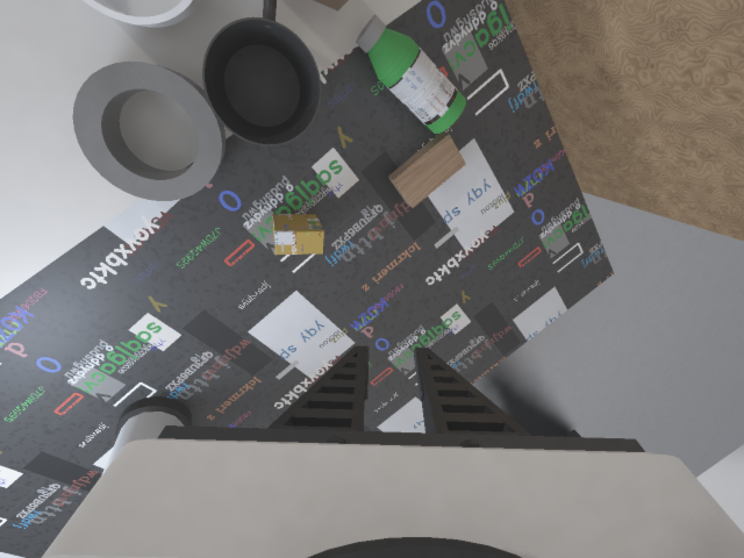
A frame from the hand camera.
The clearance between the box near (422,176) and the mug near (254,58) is 12.6 cm.
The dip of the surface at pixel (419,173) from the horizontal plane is 0°.
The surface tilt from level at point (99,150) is 1°.
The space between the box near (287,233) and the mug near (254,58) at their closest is 8.8 cm.
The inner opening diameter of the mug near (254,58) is 8.8 cm.
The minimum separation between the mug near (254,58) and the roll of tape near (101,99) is 0.9 cm.
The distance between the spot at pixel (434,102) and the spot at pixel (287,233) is 20.3 cm.
